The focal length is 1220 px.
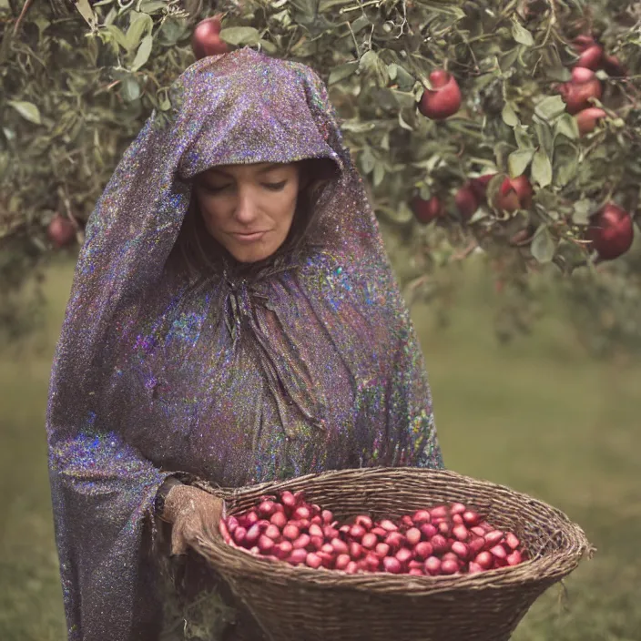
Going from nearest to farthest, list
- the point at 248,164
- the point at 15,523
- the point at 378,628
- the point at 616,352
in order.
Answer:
the point at 378,628 → the point at 248,164 → the point at 15,523 → the point at 616,352

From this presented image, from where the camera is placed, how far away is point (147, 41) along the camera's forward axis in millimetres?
2598

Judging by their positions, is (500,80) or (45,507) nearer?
(500,80)

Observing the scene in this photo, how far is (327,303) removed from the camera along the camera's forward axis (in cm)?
289

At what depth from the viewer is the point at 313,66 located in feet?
10.9

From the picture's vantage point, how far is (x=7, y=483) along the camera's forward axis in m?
7.67

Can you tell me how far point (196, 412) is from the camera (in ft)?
8.90

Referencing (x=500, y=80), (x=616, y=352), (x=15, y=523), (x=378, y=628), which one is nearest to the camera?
(x=378, y=628)

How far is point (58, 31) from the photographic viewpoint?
10.2ft

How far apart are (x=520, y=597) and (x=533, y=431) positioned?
7.57 meters

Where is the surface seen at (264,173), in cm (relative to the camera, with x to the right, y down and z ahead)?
(-12, -33, 270)

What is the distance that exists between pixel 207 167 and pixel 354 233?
56 cm

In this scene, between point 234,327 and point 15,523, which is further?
point 15,523

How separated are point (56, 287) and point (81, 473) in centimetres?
1145

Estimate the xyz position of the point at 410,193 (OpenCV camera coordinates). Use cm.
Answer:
(28, -39, 374)

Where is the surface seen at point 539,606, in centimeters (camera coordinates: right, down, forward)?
(98, 128, 545)

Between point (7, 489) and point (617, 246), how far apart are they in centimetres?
525

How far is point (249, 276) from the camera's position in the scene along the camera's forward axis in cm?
287

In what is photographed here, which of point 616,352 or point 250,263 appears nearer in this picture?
point 250,263

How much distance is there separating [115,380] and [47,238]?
1.33 meters

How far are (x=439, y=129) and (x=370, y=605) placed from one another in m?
1.80

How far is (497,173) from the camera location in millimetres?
3191

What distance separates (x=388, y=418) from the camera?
2953 millimetres
